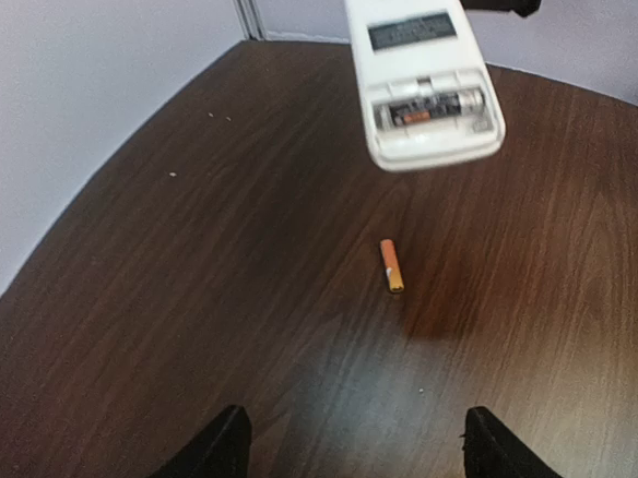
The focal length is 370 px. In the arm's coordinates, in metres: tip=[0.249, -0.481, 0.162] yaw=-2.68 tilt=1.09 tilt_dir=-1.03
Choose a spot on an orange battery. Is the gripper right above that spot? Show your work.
Orange battery: pixel (388, 250)
Where the gripper would land: (387, 456)
Gap right in the picture ≈ 0.006 m
Gap up in the picture ≈ 0.152 m
Picture right, in the arm's axes = (cos(yaw), sin(yaw)) = (cos(-2.68), sin(-2.68)) = (-0.895, -0.445)
Picture up, in the arm's axes = (-sin(yaw), cos(yaw)) = (0.445, -0.895)
Move = gap right * picture right + gap up * picture up = 0.006 * (-0.895, -0.445) + 0.152 * (0.445, -0.895) = (0.062, -0.139) m
Goal = tip + move = (0.249, -0.481) + (0.062, -0.139) = (0.311, -0.620) m
Distance to move = sqrt(0.062^2 + (-0.139)^2) = 0.152 m
Lined up (within 0.02 m)? 0.152 >= 0.02, so no
